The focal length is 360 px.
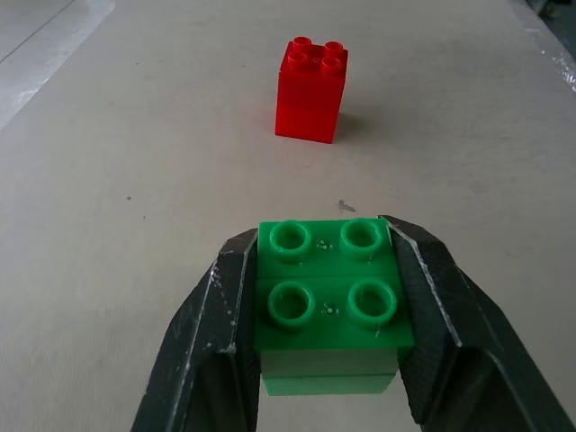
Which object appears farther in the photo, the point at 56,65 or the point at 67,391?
the point at 56,65

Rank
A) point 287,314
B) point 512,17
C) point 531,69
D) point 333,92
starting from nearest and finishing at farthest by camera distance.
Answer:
point 287,314, point 333,92, point 531,69, point 512,17

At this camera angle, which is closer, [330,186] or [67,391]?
[67,391]

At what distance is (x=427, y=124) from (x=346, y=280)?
142mm

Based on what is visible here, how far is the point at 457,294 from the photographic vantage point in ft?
0.208

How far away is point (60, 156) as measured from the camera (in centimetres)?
15.8

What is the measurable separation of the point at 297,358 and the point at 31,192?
0.443ft

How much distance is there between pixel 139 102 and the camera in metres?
0.186

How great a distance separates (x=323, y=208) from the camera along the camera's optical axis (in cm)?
14.9

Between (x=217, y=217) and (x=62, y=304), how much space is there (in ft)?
0.197

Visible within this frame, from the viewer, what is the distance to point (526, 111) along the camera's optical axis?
209 millimetres

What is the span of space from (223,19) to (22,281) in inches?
8.42

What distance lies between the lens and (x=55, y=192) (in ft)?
0.478

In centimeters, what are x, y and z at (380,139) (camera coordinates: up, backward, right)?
(3.9, -17.9, 4.7)

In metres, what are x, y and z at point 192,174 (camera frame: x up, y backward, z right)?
(0.019, -0.155, -0.042)

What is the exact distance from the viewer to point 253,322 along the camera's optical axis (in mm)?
72

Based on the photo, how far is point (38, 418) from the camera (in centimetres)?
9.6

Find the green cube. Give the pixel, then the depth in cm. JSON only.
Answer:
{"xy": [330, 307], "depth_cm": 7.6}
